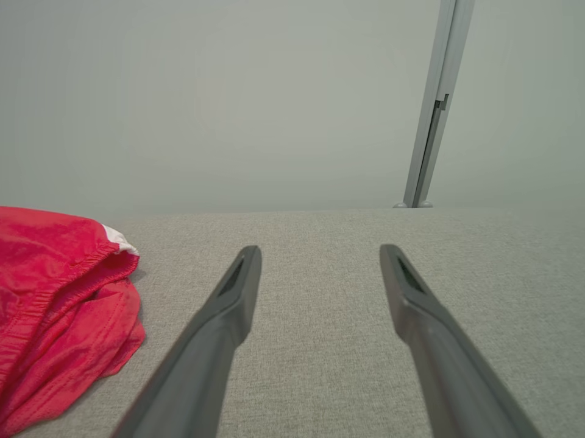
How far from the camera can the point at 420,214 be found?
17.04 inches

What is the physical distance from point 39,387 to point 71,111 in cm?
63.0

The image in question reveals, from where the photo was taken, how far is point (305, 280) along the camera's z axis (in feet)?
0.964

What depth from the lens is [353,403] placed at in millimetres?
187

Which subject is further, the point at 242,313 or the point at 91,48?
the point at 91,48

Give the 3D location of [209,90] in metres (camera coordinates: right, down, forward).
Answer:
(-0.166, -0.262, 0.639)

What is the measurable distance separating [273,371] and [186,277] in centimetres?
14.4

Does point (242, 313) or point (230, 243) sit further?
point (230, 243)

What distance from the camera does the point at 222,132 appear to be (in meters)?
0.677

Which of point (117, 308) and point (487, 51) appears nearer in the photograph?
point (117, 308)

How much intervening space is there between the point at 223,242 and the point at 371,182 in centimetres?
47.5

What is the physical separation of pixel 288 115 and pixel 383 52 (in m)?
0.234

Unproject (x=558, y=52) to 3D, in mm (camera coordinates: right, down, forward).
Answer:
(587, -376, 589)

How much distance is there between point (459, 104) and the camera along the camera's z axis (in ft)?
2.141

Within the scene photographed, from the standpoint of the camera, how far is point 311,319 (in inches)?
9.80

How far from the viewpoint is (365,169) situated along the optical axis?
0.717 metres

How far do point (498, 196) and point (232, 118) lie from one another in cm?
71.3

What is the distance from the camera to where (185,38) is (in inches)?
23.44

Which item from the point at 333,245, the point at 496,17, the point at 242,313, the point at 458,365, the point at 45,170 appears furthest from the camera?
the point at 45,170

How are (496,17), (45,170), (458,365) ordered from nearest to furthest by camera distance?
(458,365) < (496,17) < (45,170)

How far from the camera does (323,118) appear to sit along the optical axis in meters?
0.662

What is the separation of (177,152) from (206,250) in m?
0.419

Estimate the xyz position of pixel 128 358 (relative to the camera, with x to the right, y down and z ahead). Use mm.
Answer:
(-120, 103, 226)
